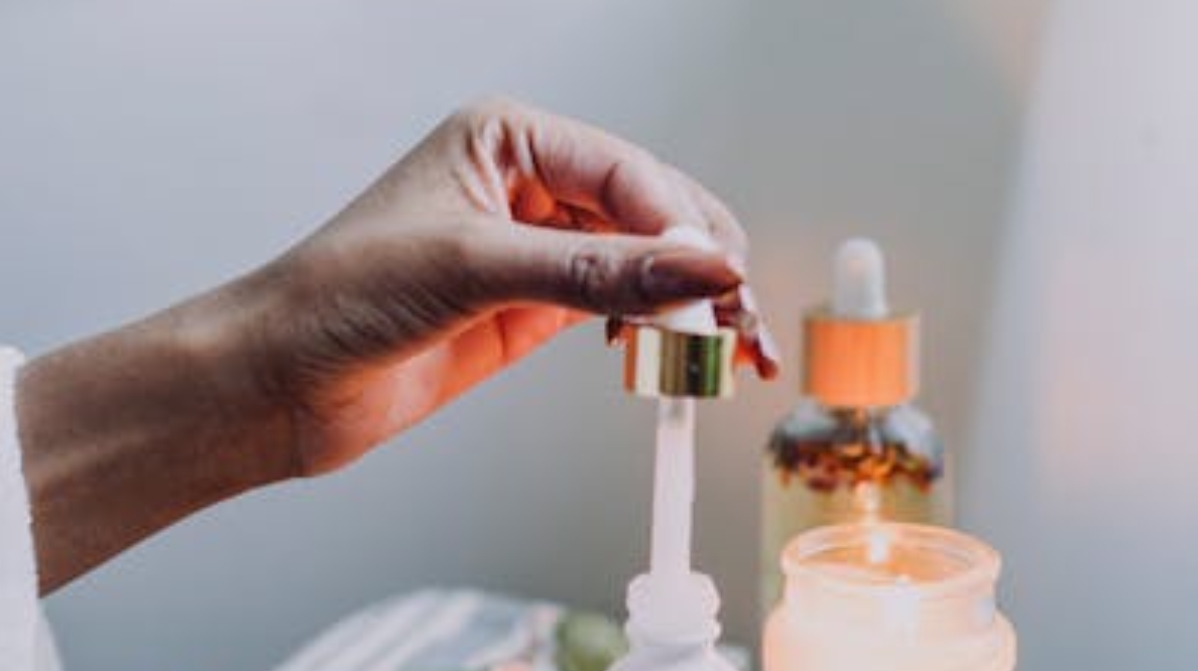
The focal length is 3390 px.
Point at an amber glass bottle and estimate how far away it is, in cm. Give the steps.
Pixel: (854, 421)
Endpoints: (766, 612), (878, 249)
Size in the image = √((878 − 766)² + (612 − 249)²) = 380 px
Real size ≈ 9.6 cm
Depth = focal length × real size ÷ size in the image = 3390 × 9.6 ÷ 380 = 85.6 cm
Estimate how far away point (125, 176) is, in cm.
101.1
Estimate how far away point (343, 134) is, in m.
0.973
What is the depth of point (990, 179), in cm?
89.3
